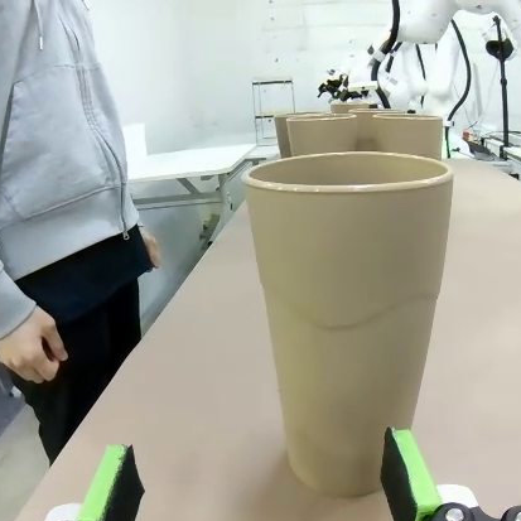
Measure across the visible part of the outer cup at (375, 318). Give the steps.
Real size: about 7.0 cm
Opposite edges: (272, 334), (434, 309)
Size in the image = sqrt((434 - 272)^2 + (334 - 309)^2) = 164 px
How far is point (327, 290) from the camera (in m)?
0.162
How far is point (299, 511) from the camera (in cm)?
21.8
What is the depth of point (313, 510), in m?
0.217
